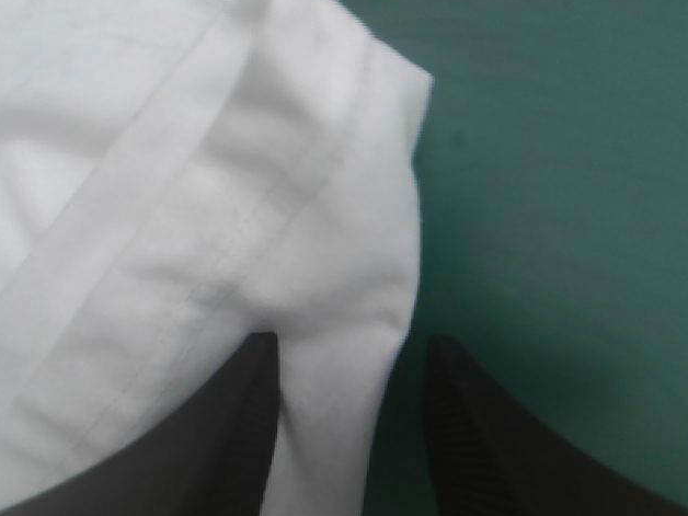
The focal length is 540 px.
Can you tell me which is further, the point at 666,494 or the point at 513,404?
the point at 666,494

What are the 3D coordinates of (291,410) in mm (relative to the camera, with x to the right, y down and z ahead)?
(-12, 34, 123)

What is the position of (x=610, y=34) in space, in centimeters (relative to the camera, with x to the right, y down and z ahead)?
(6.5, -5.5, 13.1)

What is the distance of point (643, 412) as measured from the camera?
0.133m

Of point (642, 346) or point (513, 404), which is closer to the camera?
point (513, 404)

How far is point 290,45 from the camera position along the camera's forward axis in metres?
0.112

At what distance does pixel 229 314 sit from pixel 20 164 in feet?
0.192

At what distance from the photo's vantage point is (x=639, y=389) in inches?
5.23

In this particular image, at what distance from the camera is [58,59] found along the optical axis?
0.122 metres

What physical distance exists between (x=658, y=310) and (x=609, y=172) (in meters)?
0.035

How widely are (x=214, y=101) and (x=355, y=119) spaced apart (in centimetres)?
3.2

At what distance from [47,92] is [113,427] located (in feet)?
0.249

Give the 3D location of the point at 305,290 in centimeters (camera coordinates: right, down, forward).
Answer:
(-0.8, 0.7, 11.6)

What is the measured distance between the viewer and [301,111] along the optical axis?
0.364 feet

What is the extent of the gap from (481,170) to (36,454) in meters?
0.123

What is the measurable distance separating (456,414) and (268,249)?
0.050 m

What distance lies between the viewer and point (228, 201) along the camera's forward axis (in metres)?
0.117

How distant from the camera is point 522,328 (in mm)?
136

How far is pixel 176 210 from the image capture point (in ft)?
0.384

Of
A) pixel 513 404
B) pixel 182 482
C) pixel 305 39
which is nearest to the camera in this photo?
pixel 182 482

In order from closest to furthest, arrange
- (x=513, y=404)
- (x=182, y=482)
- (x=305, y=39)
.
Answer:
1. (x=182, y=482)
2. (x=513, y=404)
3. (x=305, y=39)

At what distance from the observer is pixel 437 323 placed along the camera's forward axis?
138 mm
